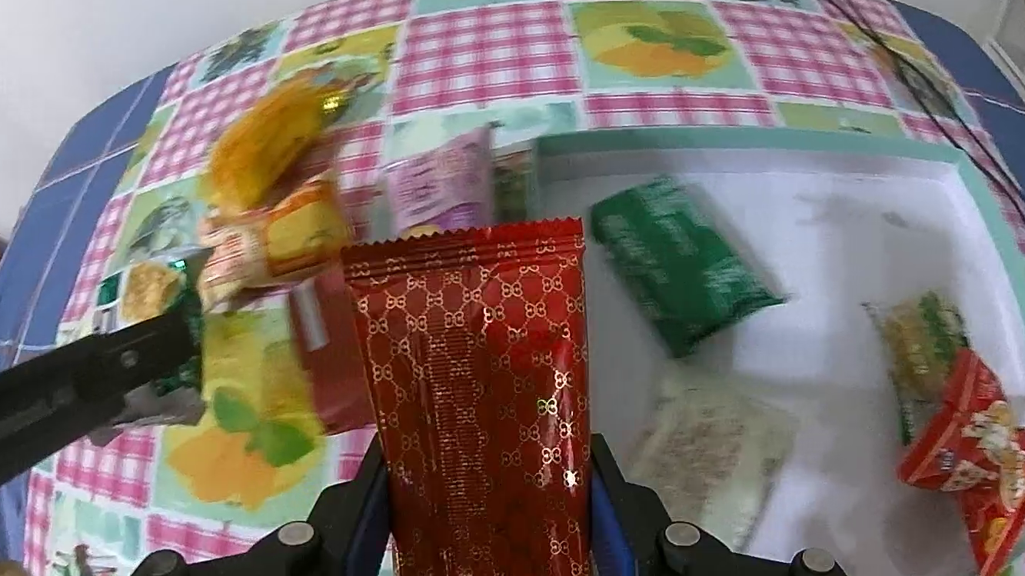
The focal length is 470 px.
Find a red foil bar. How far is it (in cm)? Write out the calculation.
Position in the image: (487, 432)
Edge pixels: (388, 469), (587, 446)
Span in the image = sqrt((587 - 388)^2 + (469 - 446)^2) = 200 px
True span: about 4.5 cm
Distance from the camera = focal length * true span / span in the image = 470 * 4.5 / 200 = 10.6 cm
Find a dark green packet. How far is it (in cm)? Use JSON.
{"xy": [686, 261], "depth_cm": 17.5}
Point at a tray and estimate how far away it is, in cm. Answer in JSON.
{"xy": [859, 178], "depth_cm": 20.3}
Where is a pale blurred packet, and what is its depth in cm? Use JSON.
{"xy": [705, 463], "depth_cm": 14.9}
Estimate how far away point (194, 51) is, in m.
0.42
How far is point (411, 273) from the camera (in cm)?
11.1
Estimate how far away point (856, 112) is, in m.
0.22
